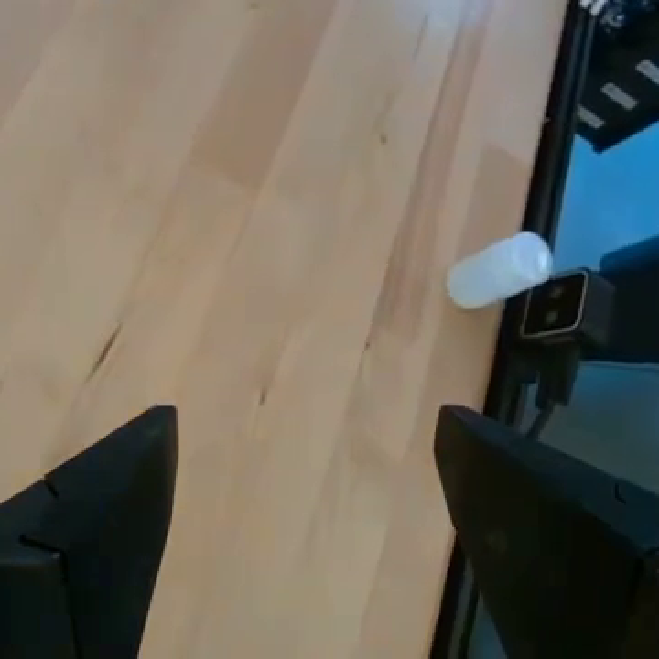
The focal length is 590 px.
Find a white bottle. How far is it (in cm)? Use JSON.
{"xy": [504, 271], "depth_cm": 34.6}
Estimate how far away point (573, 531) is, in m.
0.066
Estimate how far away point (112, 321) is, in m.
0.307
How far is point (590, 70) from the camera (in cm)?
66.4
